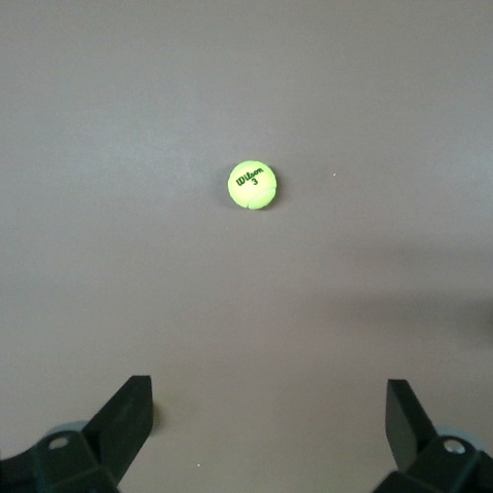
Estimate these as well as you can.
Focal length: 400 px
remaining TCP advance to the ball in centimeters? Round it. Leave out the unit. 39
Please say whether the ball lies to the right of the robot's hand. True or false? false
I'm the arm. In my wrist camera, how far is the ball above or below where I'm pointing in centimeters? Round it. 12 up
